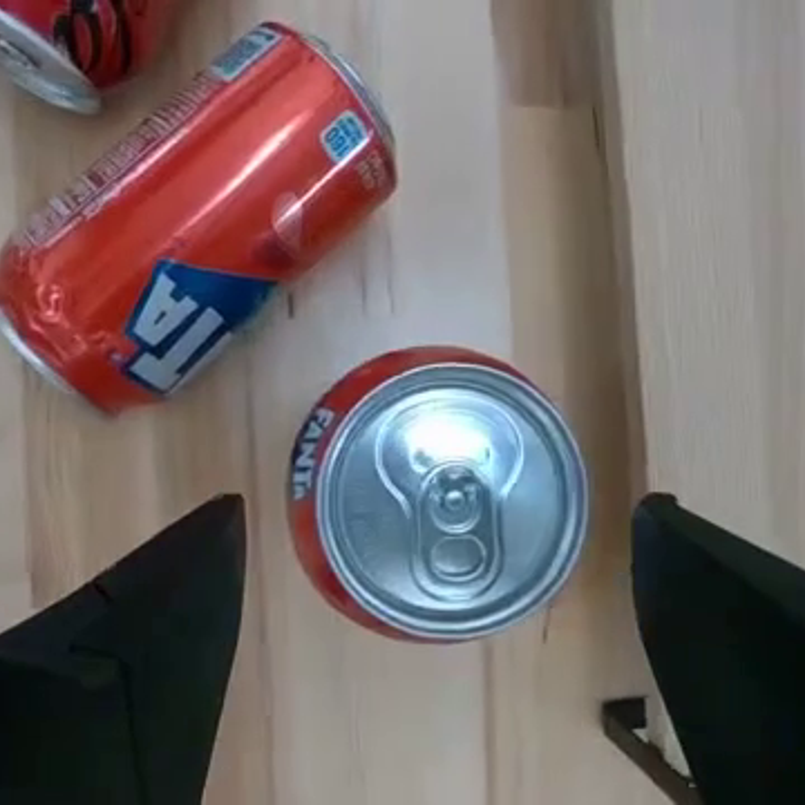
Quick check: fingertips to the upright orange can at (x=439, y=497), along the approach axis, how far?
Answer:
1.1 inches
